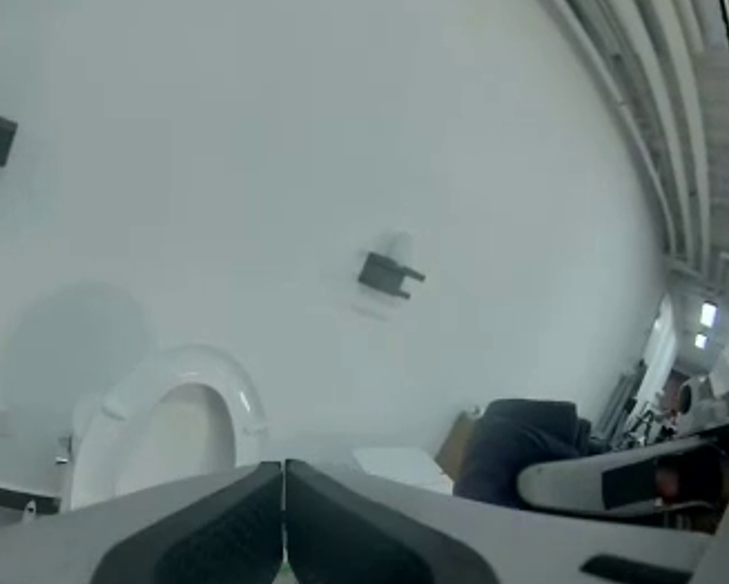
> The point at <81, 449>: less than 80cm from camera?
Yes
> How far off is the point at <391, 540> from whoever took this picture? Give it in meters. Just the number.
0.066
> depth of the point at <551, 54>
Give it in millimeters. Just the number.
1329
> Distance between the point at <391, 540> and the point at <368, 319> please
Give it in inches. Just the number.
40.8
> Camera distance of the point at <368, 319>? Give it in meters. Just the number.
1.101
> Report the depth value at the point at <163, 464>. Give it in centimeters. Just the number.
50.3
